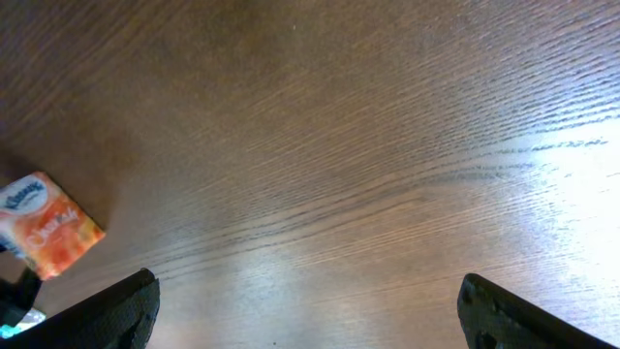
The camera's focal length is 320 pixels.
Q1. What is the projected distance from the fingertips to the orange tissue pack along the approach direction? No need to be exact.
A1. 14 centimeters

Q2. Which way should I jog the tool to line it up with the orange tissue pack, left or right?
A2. left

